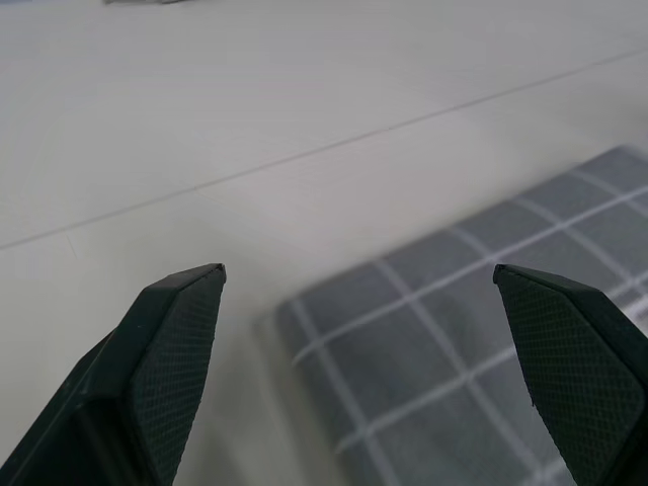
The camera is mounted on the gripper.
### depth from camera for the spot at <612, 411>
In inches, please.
That's 2.4 in.

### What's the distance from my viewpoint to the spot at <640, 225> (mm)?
The spot at <640, 225> sits about 185 mm away.

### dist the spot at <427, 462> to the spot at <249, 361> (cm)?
Looks like 7.0 cm.

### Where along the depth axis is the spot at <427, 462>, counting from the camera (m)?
Close to 0.117 m.

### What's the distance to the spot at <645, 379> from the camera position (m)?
That's 0.056 m.

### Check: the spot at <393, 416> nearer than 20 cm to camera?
yep

